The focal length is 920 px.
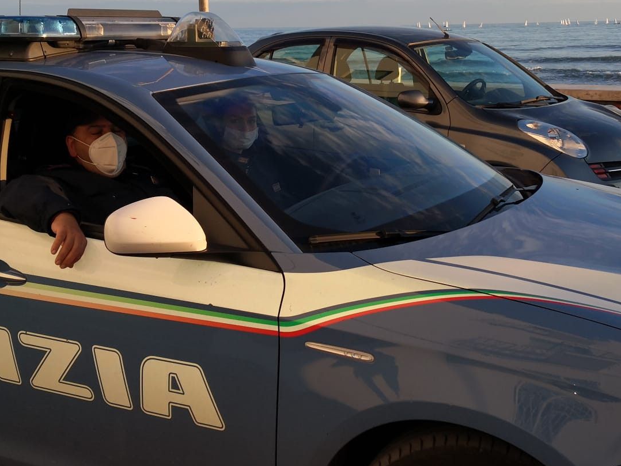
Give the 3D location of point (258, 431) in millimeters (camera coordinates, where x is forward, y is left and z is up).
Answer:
(2516, 135, -528)

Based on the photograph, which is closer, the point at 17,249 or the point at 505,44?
the point at 17,249

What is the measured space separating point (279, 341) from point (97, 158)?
1091mm

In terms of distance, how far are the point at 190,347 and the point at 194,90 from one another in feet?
3.01

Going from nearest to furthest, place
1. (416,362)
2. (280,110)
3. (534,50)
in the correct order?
(416,362), (280,110), (534,50)

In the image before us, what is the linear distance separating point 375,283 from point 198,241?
0.50m

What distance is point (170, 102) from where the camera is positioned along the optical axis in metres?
2.91

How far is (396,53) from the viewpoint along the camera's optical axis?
284 inches

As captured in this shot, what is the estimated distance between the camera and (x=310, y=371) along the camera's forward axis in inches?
94.4

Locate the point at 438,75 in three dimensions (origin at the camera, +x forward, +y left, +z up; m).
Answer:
(7.09, -1.00, 1.24)

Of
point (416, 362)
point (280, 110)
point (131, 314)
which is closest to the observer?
point (416, 362)

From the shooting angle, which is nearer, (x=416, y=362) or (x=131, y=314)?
(x=416, y=362)

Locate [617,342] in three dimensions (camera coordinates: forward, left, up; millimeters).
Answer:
(2116, -715, -256)

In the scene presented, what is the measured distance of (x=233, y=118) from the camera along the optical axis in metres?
2.97

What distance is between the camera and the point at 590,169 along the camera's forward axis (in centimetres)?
640

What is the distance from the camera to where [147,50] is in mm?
3604

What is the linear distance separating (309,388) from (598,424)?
0.73m

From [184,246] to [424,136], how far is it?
53.3 inches

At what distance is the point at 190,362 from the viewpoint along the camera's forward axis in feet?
8.49

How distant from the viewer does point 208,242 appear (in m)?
2.60

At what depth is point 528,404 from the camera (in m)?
2.11

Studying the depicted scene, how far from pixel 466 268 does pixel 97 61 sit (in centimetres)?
158

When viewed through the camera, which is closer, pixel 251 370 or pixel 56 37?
pixel 251 370
